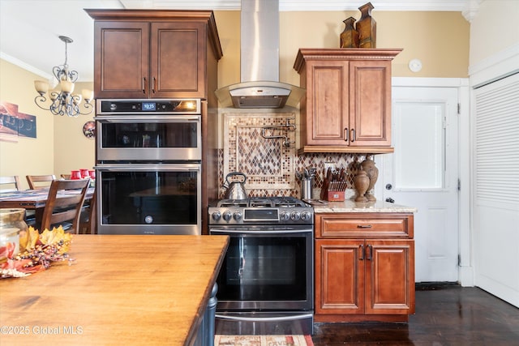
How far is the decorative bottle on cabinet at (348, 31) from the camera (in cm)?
251.8
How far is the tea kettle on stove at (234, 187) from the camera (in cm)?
241.4
